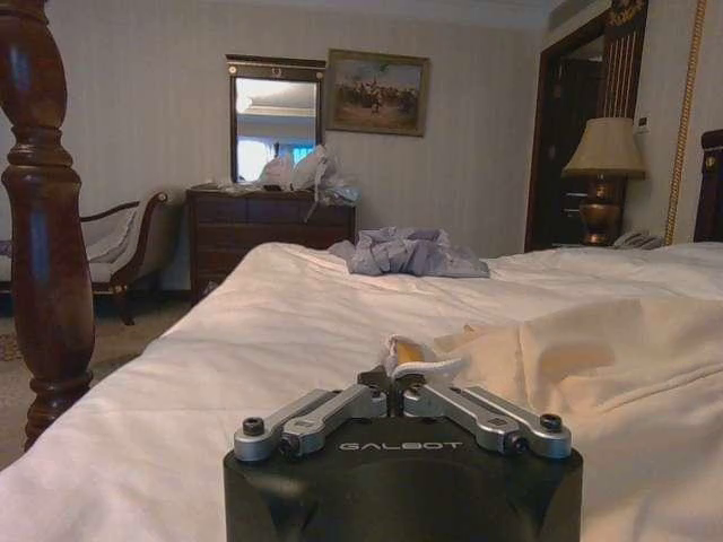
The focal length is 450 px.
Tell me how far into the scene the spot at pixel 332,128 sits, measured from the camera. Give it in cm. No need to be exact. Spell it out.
Three hundred forty centimetres.
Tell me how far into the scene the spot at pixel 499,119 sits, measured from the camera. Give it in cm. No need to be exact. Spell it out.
Three hundred fifty-seven centimetres.
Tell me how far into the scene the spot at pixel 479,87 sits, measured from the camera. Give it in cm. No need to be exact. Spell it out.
Three hundred fifty-one centimetres.
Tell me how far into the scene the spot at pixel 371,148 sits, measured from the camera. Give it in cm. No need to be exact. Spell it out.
Three hundred forty-seven centimetres.
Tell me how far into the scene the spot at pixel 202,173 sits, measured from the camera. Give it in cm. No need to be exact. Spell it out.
Three hundred thirty-two centimetres.
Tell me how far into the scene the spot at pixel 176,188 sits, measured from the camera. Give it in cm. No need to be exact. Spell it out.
Two hundred eighty-eight centimetres.
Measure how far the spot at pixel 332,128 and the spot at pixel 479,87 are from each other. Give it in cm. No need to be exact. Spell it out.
One hundred twenty-one centimetres.
